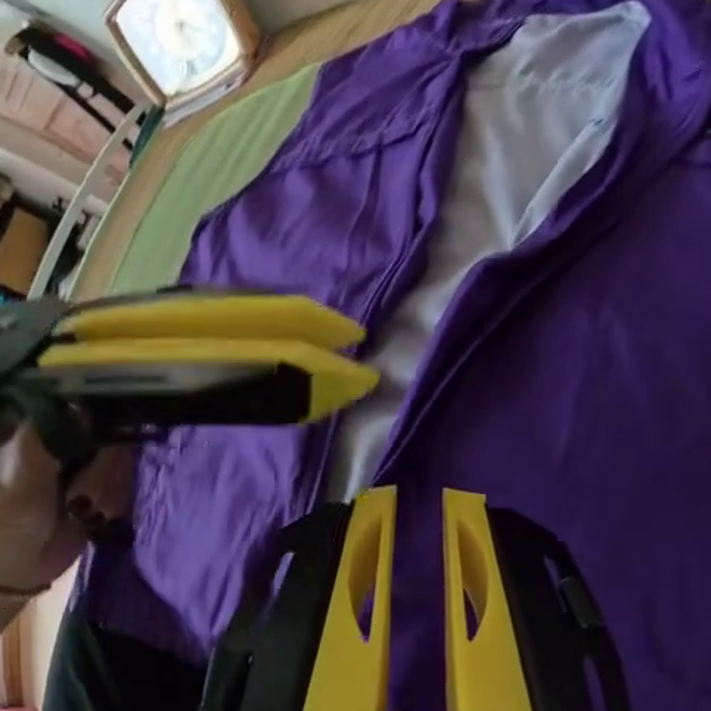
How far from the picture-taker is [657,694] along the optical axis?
0.096m

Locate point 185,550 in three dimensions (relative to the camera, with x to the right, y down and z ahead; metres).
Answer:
(-0.131, 0.133, 0.270)

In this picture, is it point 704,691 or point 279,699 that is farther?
point 704,691

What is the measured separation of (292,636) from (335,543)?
27 millimetres

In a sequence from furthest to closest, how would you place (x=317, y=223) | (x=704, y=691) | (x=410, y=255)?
1. (x=317, y=223)
2. (x=410, y=255)
3. (x=704, y=691)

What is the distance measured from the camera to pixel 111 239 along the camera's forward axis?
71.8 cm

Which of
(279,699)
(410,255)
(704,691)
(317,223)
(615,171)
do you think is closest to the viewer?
(279,699)

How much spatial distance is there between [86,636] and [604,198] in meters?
0.501

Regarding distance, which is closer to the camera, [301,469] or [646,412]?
[646,412]

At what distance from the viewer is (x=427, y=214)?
0.270 m

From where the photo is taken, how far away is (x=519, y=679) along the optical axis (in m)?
0.050

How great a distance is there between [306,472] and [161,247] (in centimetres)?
45.2

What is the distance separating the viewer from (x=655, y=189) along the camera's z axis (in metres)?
0.182

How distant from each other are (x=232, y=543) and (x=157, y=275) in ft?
1.299

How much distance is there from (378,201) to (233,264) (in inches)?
5.53

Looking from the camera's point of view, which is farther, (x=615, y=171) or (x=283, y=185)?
(x=283, y=185)

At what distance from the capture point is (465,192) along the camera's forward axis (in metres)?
0.265

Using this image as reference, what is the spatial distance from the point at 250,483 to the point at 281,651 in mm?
203

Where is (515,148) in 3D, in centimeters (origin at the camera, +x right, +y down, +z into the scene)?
(9.9, -14.8, 26.2)

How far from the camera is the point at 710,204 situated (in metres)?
0.163

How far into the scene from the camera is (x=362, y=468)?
8.42 inches

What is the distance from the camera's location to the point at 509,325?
0.194m

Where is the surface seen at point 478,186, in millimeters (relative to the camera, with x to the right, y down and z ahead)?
(74, -114, 261)
